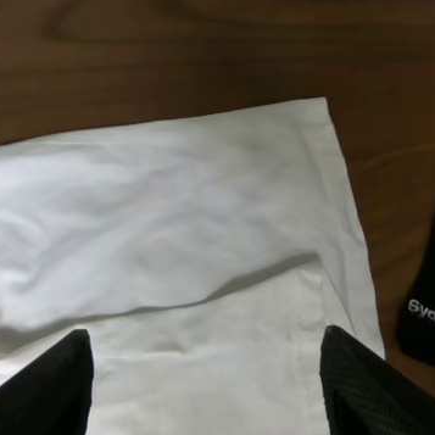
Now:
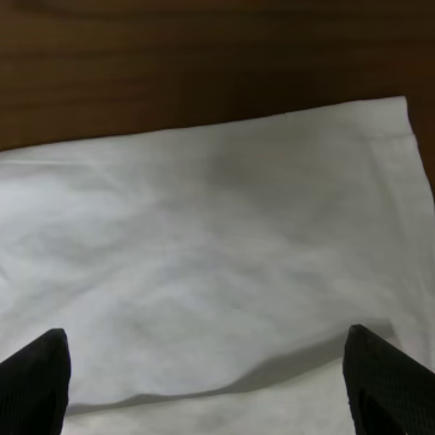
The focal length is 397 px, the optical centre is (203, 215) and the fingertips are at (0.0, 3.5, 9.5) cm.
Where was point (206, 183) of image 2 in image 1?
[188, 158]
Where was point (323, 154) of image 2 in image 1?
[269, 137]
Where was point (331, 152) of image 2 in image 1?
[274, 136]
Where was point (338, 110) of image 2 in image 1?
[278, 107]
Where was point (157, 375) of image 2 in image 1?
[154, 292]
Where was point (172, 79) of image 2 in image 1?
[160, 85]
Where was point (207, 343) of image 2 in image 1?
[189, 268]
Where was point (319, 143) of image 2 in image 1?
[267, 130]
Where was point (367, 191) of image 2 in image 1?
[300, 163]
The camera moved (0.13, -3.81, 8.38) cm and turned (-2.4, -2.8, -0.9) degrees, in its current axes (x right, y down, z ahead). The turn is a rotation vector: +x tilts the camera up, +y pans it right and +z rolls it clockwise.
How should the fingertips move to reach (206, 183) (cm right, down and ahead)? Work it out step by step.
Match in image 1: (188, 158)
Lens distortion: small
Corrected for the turn = (188, 158) rotated by (2.4, 2.8, 0.9) degrees = (208, 141)
Shift in y = 141 - 183 = -42 px
Pixels from centre = 141 - 215 = -74 px
Depth = (focal length * move down - pixels from centre * move ahead) / shift = (397 * (-3.81) - (-74) * 8.38) / (-42) = (-1512.57 - (-620.12)) / (-42) = -892.45 / (-42) = 21.2 cm
Right of the camera = (x - centre x) * depth / focal length = (206 - 203) * 21.2 / 397 = 0.2 cm
Down from the camera = (y - centre y) * depth / focal length = (183 - 215) * 21.2 / 397 = -1.7 cm
From the fingertips = (right, down, depth) - fingertips = (0.2, -1.7, 21.2) - (0.0, 3.5, 9.5) = (0.2, -5.2, 11.7) cm
Between the fingers? no
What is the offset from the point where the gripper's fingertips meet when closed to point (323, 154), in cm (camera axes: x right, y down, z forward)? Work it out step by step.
Match in image 1: (269, 137)
Lens distortion: small
Corrected for the turn = (269, 137) rotated by (2.4, 2.8, 0.9) degrees = (291, 120)
Shift in y = 120 - 154 = -34 px
Pixels from centre = 120 - 215 = -95 px
Depth = (focal length * move down - pixels from centre * move ahead) / shift = (397 * (-3.81) - (-95) * 8.38) / (-34) = (-1512.57 - (-796.1)) / (-34) = -716.47 / (-34) = 21.1 cm
Right of the camera = (x - centre x) * depth / focal length = (323 - 203) * 21.1 / 397 = 6.4 cm
Down from the camera = (y - centre y) * depth / focal length = (154 - 215) * 21.1 / 397 = -3.2 cm
From the fingertips = (right, down, depth) - fingertips = (6.4, -3.2, 21.1) - (0.0, 3.5, 9.5) = (6.4, -6.7, 11.6) cm
Between the fingers? no
